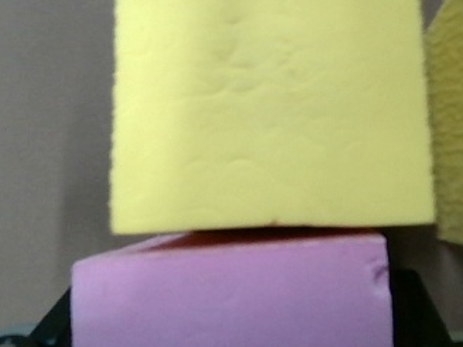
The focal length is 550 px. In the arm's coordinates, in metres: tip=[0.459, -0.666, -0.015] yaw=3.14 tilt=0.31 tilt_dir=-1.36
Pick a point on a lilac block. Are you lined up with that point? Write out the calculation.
Lilac block: at (257, 327)
Spot straight below the gripper: (250, 304)
Error right in the picture ≈ 0.009 m
Error up in the picture ≈ 0.004 m
Picture right, in the arm's axes = (cos(yaw), sin(yaw)) = (cos(3.14), sin(3.14)) = (-1.000, 0.002)
Picture up, in the arm's axes = (-sin(yaw), cos(yaw)) = (-0.002, -1.000)
Move = error right · picture right + error up · picture up = 0.009 · (-1.000, 0.002) + 0.004 · (-0.002, -1.000) = (-0.009, -0.004) m
Target = tip + move = (0.459, -0.666) + (-0.009, -0.004) = (0.450, -0.670) m
Length of the move = √((-0.009)² + (-0.004)²) = 0.010 m
Lined up (within 0.02 m)? 0.010 < 0.02, so yes
